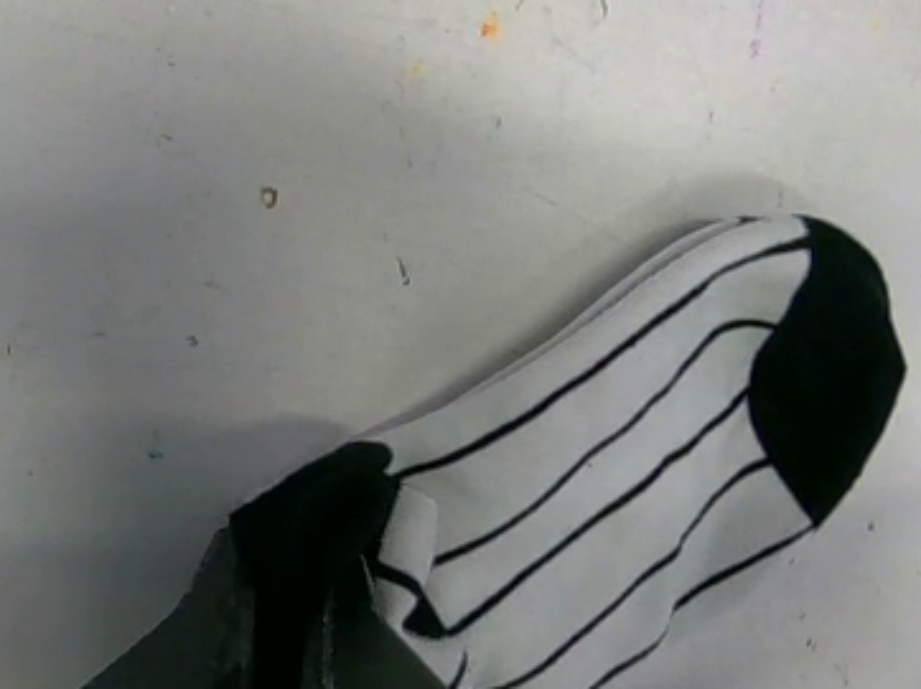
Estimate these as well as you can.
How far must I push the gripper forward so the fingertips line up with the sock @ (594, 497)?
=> Roughly 1.1 in.
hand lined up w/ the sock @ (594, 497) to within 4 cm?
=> No.
